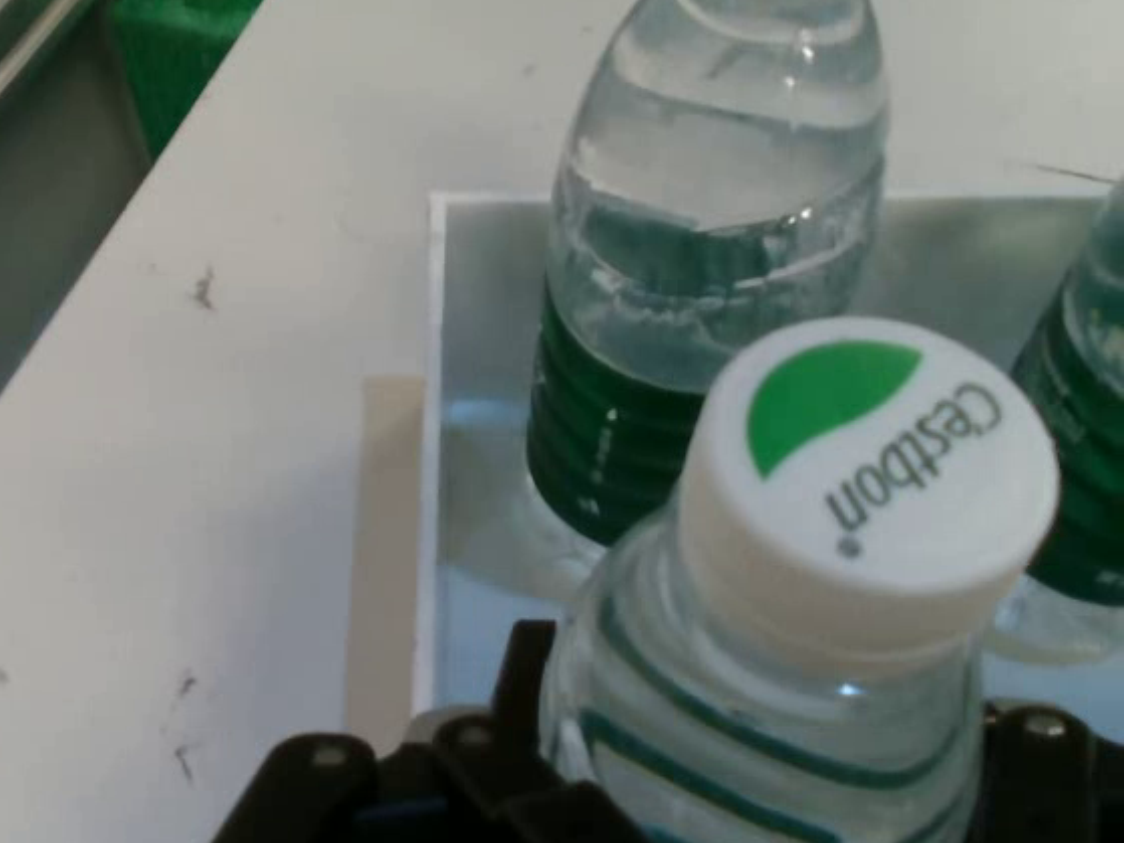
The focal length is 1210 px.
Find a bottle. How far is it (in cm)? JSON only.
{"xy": [718, 188], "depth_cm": 20.3}
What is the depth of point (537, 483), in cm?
29.2
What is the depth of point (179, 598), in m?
0.32
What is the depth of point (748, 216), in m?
0.20
